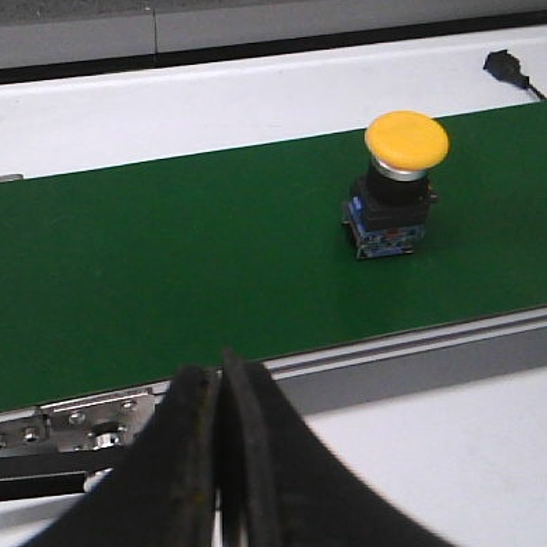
Question: Compared with the yellow button located at (406, 140), does the small black connector located at (502, 64) need the focus ring turned more toward infinity?
Answer: yes

Question: Because of the yellow button located at (406, 140), which side of the frame is the safe lane, right or left?
Answer: left

Question: Is the claim 'the yellow button located at (406, 140) is nearer the camera than the small black connector located at (502, 64)' false?
Answer: no

Question: To carry something from the yellow button located at (406, 140) over to the small black connector located at (502, 64), which direction in the camera image does the arm travel, right or left?
Answer: right

